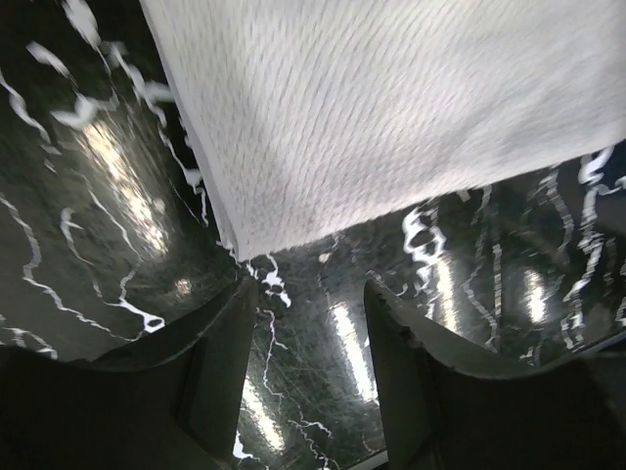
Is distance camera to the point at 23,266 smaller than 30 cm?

Yep.

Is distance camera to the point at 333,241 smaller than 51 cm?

Yep.

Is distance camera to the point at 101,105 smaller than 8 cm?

Nope.

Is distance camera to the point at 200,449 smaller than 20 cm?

Yep.

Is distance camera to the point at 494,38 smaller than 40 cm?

Yep.

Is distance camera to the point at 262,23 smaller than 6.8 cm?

Nope.

